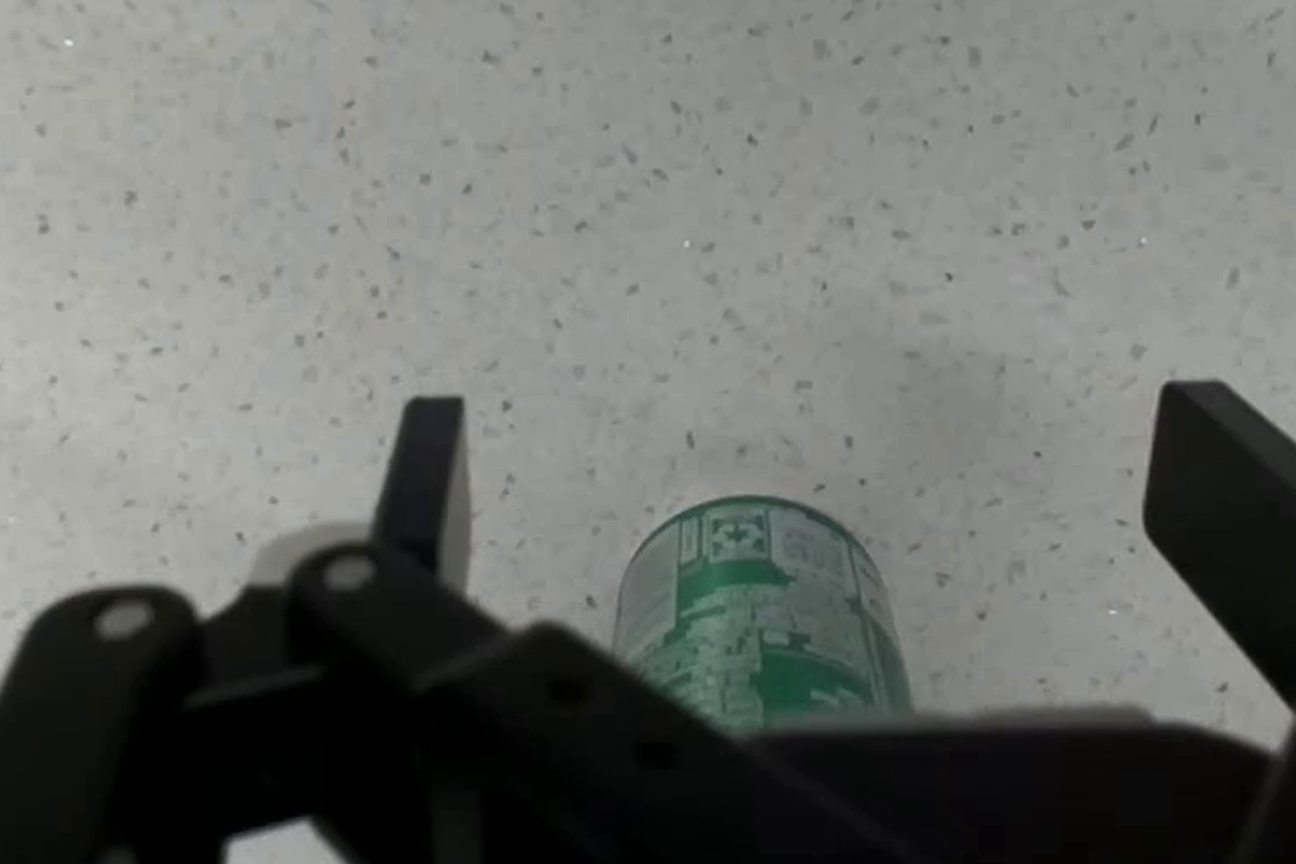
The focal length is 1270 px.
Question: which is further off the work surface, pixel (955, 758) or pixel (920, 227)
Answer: pixel (955, 758)

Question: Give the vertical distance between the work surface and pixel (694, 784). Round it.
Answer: roughly 18 centimetres

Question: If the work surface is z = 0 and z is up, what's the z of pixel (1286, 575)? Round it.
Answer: roughly 12 centimetres

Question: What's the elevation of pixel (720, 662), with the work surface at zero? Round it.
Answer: roughly 6 centimetres

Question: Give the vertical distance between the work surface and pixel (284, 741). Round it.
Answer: roughly 16 centimetres

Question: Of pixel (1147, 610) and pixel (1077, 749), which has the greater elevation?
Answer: pixel (1077, 749)

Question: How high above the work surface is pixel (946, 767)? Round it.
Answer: roughly 17 centimetres

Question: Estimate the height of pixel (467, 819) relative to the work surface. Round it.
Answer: roughly 17 centimetres

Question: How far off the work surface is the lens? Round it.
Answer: roughly 25 centimetres

